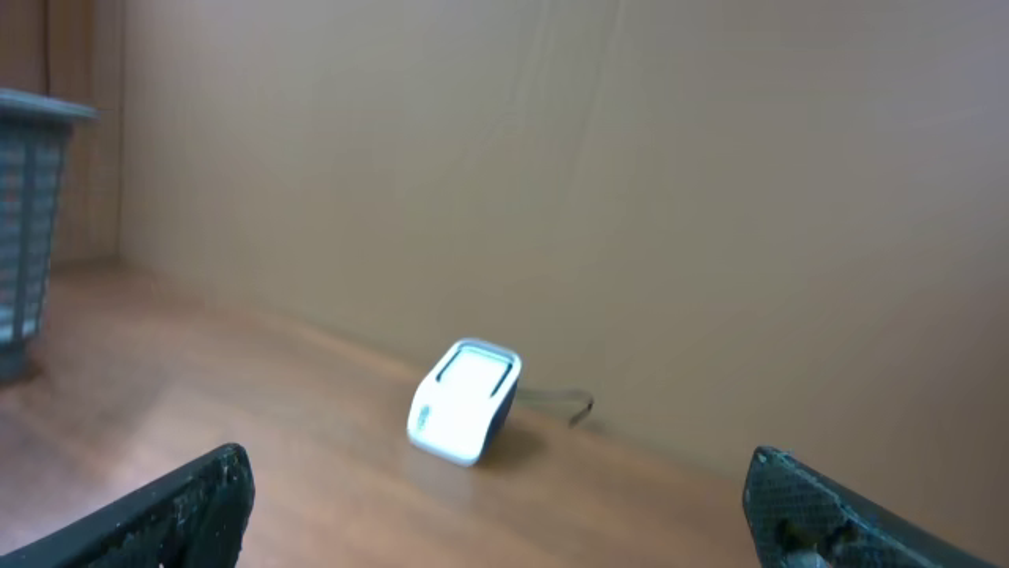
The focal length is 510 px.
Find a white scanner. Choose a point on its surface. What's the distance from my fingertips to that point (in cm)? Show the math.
Where the fingertips would meet: pixel (498, 470), depth: about 9.5 cm
White scanner: pixel (464, 396), depth: about 54.7 cm
Forward = object depth - fingertip depth = 54.7 - 9.5 = 45.2 cm
Right of the fingertips: about -3.8 cm
Down from the fingertips: about 8.7 cm
Total distance = sqrt(forward^2 + right^2 + down^2) = sqrt(45.2^2 + (-3.8)^2 + 8.7^2) = 46.2 cm
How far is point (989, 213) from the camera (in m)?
0.489
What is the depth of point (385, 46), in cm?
71.1
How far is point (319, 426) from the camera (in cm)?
55.0
